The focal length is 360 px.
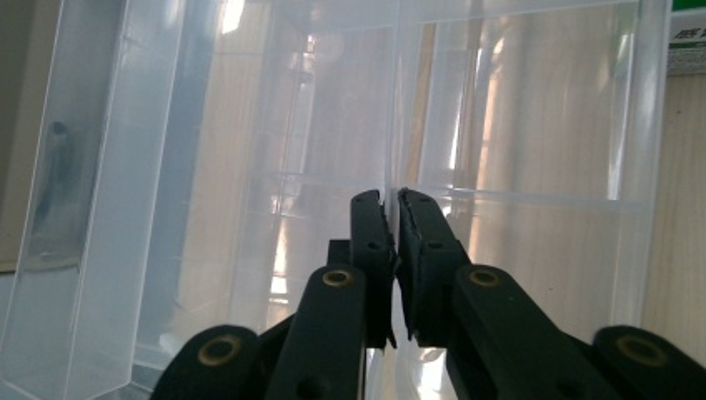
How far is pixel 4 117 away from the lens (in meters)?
0.97

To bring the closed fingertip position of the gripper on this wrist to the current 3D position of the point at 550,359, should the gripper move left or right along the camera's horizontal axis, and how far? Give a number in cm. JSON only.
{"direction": "right", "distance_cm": 2.0}

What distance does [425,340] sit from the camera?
3.33 inches

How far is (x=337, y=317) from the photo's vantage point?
0.06 metres

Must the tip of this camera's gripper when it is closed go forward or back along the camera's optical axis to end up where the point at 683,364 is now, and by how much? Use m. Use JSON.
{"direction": "back", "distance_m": 0.059}

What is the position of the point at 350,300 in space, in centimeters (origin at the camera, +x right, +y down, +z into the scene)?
(-0.1, 1.9, 6.8)

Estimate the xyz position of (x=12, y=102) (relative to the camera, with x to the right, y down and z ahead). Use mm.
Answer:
(-929, -263, 978)

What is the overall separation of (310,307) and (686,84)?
0.942 ft

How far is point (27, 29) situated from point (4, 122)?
0.27m

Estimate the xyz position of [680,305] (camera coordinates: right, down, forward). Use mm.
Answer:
(201, 66, 221)

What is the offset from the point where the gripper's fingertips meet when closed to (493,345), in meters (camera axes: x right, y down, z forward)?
(0.013, 0.016, -0.056)

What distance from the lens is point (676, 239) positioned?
8.82 inches

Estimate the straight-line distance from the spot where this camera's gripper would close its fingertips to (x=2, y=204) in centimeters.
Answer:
129.9

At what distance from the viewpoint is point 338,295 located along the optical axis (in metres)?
0.07

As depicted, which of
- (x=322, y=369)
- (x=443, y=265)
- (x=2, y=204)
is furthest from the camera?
(x=2, y=204)

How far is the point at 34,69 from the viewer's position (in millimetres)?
1014

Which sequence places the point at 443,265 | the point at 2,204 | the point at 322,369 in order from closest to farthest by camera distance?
the point at 322,369 < the point at 443,265 < the point at 2,204

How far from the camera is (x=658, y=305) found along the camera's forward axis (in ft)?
0.74

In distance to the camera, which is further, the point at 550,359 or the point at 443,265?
the point at 443,265

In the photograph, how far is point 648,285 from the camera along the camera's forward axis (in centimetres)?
22.8

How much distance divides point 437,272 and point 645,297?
0.23 m

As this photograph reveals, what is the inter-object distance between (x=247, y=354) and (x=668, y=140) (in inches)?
11.19

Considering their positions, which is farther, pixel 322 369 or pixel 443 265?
pixel 443 265

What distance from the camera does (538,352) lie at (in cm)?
5.5

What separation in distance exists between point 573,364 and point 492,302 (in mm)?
16
